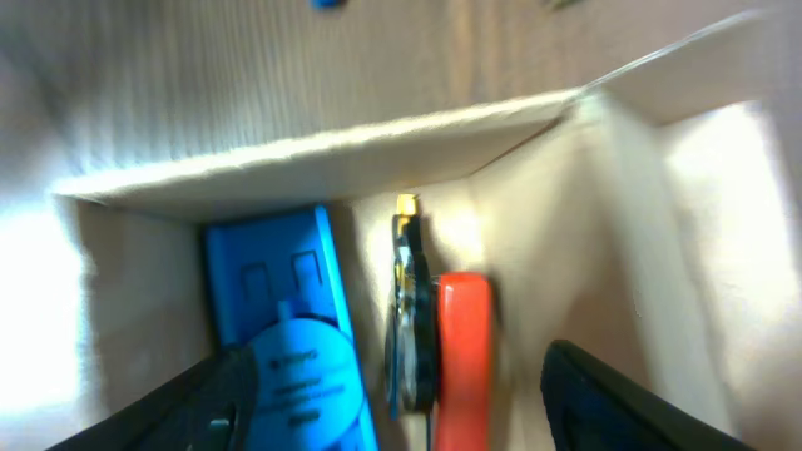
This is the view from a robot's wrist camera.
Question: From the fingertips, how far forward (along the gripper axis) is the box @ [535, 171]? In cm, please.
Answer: 6.7 cm

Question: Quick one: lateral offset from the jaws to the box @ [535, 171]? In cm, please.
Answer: Right: 4.9 cm

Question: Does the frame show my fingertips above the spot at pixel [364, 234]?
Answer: No

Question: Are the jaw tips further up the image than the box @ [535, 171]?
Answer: No

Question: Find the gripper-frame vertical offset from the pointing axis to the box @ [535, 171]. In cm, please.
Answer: Up: 2.8 cm

